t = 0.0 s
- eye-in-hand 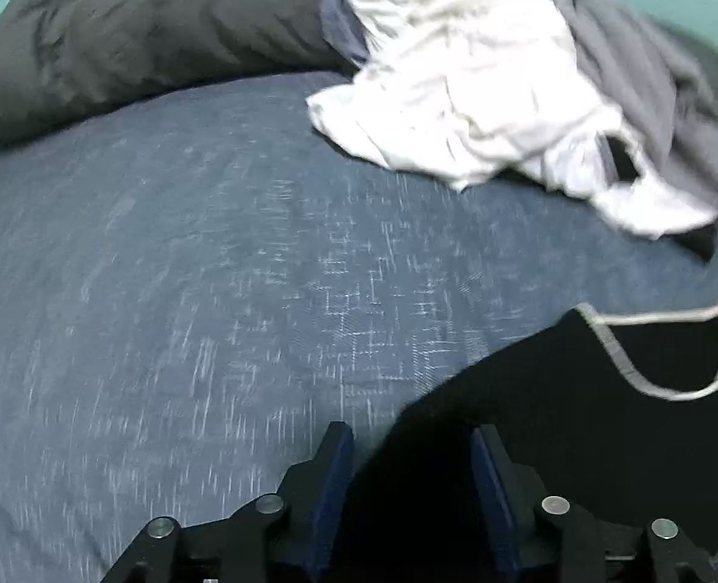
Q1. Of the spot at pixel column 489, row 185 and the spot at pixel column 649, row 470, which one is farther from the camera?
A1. the spot at pixel column 489, row 185

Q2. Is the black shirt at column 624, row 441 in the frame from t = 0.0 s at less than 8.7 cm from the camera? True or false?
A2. false

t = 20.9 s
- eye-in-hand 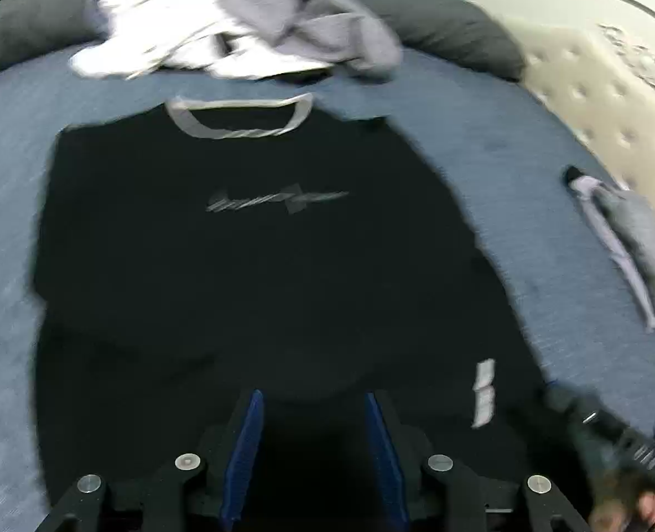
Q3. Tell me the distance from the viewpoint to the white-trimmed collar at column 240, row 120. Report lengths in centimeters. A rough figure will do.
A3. ~38 cm

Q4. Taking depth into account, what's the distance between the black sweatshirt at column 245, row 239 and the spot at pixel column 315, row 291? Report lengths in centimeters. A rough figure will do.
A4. ~7 cm

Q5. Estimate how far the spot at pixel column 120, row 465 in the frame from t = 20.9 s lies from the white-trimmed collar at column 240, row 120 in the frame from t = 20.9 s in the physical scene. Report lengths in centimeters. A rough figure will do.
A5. ~37 cm

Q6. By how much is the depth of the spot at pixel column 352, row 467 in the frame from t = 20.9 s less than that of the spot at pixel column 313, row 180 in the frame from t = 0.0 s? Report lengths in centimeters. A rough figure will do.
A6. 8 cm

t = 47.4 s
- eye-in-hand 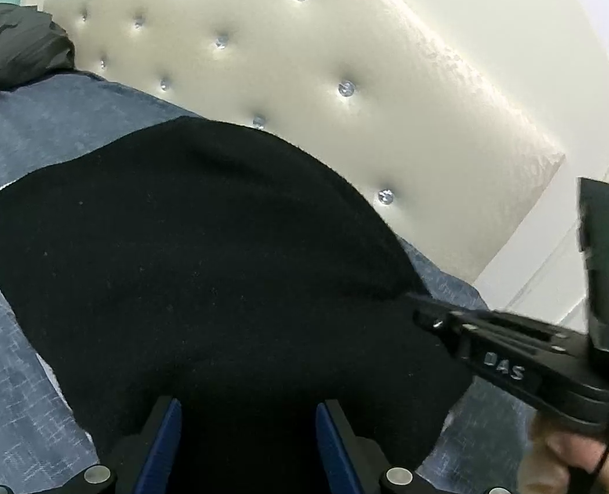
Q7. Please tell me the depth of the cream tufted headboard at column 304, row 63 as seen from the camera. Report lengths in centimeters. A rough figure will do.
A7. ~41 cm

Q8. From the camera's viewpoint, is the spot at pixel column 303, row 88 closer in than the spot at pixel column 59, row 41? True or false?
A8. true

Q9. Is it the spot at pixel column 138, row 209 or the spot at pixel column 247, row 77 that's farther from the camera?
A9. the spot at pixel column 247, row 77

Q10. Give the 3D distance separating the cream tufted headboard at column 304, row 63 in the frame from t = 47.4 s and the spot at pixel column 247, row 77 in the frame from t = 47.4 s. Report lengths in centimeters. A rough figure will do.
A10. ~9 cm

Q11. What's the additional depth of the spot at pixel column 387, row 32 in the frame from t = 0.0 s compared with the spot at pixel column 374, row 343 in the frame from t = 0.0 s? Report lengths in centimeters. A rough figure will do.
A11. ~14 cm

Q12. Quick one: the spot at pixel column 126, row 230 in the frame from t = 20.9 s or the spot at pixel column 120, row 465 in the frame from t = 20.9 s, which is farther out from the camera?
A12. the spot at pixel column 126, row 230 in the frame from t = 20.9 s

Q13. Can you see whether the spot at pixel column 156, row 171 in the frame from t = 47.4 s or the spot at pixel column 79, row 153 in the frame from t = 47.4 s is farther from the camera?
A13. the spot at pixel column 79, row 153 in the frame from t = 47.4 s

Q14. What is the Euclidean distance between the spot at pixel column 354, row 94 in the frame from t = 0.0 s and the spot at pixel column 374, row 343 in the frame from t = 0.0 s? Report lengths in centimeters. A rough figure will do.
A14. ~24 cm

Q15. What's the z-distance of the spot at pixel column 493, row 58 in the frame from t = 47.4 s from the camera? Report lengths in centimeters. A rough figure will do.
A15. ~31 cm

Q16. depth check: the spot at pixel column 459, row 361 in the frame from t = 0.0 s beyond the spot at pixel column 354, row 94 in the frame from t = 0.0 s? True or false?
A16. false

